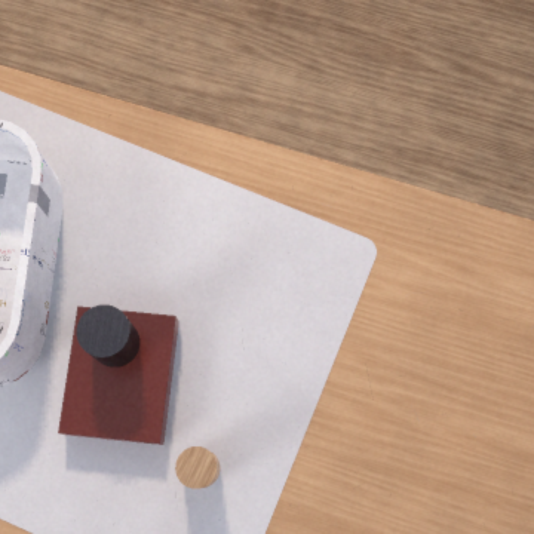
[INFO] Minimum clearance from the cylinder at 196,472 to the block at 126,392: 0.9 in
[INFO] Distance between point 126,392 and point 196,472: 4.0 in
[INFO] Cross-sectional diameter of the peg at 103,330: 1.7 in
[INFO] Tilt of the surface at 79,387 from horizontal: 0 degrees
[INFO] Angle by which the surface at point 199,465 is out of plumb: 90 degrees
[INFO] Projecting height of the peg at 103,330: 2.5 in
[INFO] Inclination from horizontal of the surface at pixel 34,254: 88 degrees
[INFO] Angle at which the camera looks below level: 76 degrees
